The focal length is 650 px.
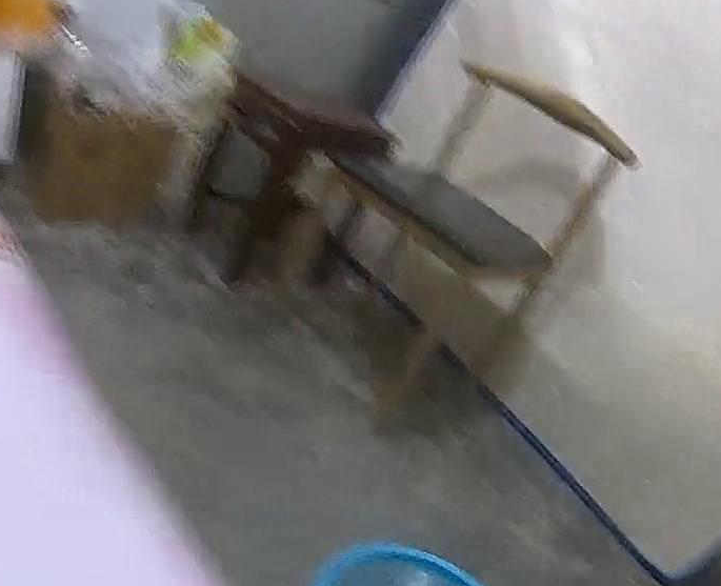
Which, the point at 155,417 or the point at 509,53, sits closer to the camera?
the point at 155,417

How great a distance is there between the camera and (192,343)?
4.093 ft

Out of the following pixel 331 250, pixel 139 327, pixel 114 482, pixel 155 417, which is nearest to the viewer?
pixel 114 482

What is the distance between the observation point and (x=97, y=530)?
243 millimetres

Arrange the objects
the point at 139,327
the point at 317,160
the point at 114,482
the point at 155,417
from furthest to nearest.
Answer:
the point at 317,160
the point at 139,327
the point at 155,417
the point at 114,482

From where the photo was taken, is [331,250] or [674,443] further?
[331,250]

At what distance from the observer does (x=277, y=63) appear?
5.916 ft

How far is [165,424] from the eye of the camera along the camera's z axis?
1.009 m

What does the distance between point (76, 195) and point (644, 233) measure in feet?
4.280

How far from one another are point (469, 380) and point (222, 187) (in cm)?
87.2

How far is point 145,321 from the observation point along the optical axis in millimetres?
1246

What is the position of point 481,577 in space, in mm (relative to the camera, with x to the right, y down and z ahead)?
(209, 474, 1008)

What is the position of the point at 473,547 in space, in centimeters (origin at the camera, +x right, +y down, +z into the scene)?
(20.2, 44.3, 106.8)

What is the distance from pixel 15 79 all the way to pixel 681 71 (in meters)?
1.629

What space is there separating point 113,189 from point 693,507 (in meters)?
1.516

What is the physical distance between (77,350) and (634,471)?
45.95 inches

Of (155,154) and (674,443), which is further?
(155,154)

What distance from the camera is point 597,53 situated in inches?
57.67

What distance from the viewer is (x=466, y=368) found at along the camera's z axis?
1.623 metres

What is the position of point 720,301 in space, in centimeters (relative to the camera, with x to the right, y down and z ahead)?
(74.9, -2.0, 121.7)

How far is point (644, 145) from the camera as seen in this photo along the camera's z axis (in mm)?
1362

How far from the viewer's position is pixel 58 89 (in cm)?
147.1

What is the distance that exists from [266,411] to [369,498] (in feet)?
0.816
